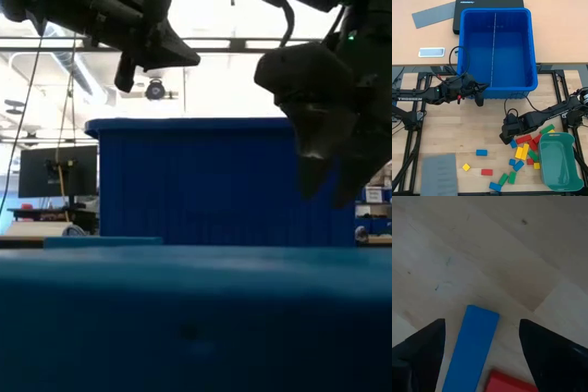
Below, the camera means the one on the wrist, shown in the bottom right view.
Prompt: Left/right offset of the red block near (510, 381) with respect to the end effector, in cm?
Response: 2.6 centimetres right

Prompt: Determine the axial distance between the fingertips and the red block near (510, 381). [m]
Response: ~0.021 metres

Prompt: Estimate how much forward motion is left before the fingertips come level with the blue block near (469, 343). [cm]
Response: ~3.4 centimetres

